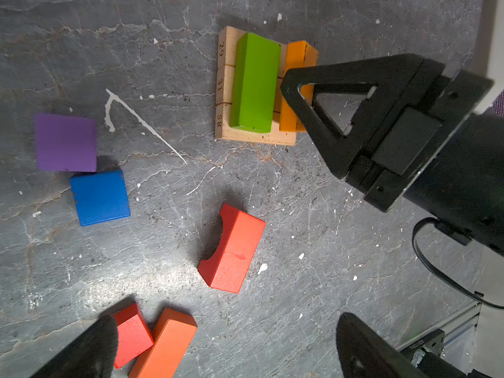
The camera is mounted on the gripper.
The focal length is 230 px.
Starting at the red block at x=222, y=270 and applying the offset to the blue cube at x=100, y=189 twice, on which side of the blue cube at x=100, y=189 do you land, left or right?
Answer:
left
Hauling the red block at x=222, y=270 over to the blue cube at x=100, y=189, which side of the red block at x=222, y=270 is the leading side, right or left?
Answer:
left
